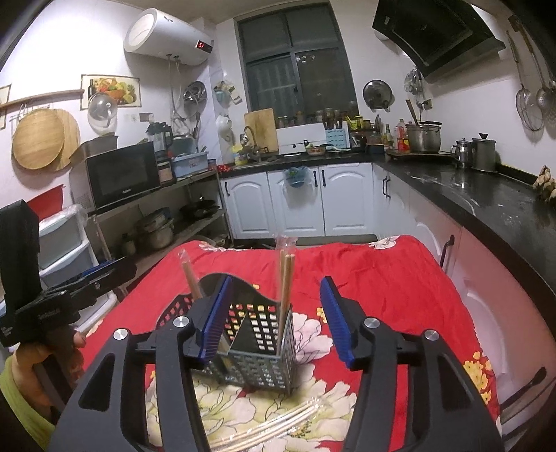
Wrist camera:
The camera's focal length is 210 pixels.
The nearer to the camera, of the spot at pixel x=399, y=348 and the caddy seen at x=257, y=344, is the spot at pixel x=399, y=348.
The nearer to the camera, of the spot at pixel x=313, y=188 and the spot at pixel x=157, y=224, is the spot at pixel x=157, y=224.
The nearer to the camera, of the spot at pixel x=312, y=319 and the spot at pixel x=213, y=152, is the spot at pixel x=312, y=319.
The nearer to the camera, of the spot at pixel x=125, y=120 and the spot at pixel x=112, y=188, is the spot at pixel x=112, y=188.
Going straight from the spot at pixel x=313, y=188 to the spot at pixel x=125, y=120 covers 1556 millimeters.
